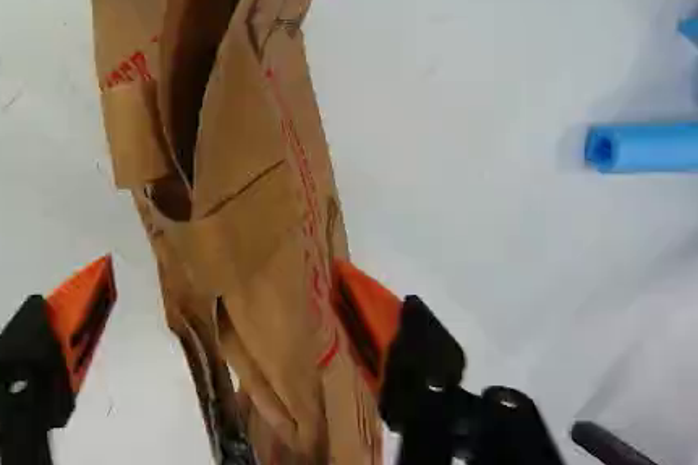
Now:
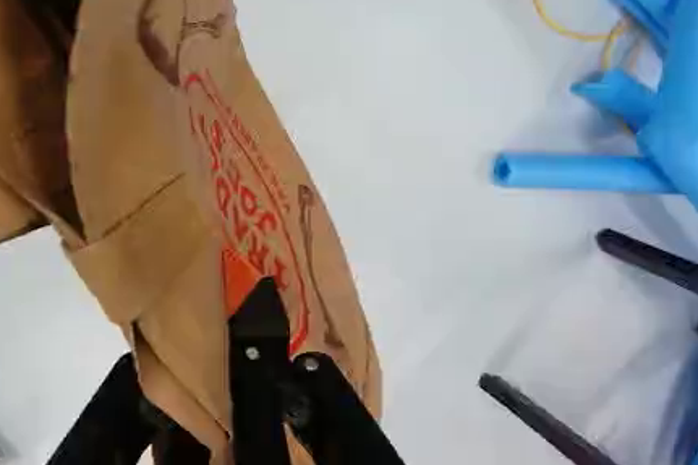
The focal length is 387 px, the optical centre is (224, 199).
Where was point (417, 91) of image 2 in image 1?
[472, 44]
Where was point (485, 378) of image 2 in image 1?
[577, 427]
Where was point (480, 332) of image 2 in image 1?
[570, 372]
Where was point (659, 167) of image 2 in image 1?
out of view
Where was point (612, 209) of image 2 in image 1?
out of view
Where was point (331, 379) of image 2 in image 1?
on the gripper
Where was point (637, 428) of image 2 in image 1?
out of view
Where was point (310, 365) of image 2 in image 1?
on the gripper
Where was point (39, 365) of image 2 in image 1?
out of view
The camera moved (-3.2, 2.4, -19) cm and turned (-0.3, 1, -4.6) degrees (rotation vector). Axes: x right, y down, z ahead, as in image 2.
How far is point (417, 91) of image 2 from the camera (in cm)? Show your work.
Match in image 1: (472, 44)
Lens distortion: small
Without the rotation = (472, 44) rotated by (0.3, -1, 4.6) degrees = (475, 63)
Parallax in x = 475 - 417 = 58 px
Pixels from centre = 475 - 224 = 251 px
Depth = (focal length * move right - pixels from centre * move ahead) / parallax = (387 * (-3.2) - 251 * (-19)) / 58 = (-1238.4 - (-4769)) / 58 = 3530.6 / 58 = 60.9 cm
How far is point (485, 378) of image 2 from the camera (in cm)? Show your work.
Match in image 1: (577, 427)
Lens distortion: too large to triangulate
Depth: about 75.6 cm
